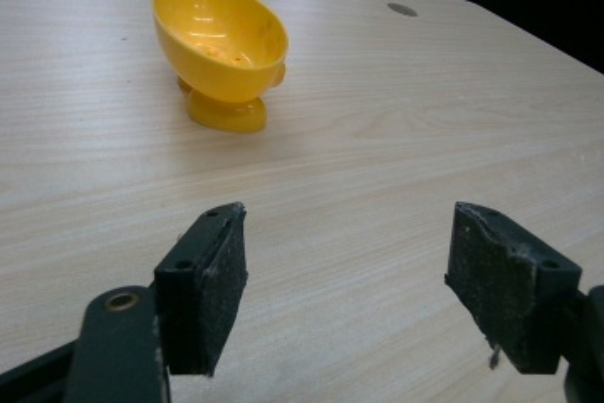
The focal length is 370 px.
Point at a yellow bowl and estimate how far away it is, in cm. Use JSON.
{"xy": [223, 41], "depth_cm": 25.9}
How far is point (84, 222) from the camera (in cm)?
16.0
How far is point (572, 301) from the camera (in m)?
0.068
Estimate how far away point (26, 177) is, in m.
0.169
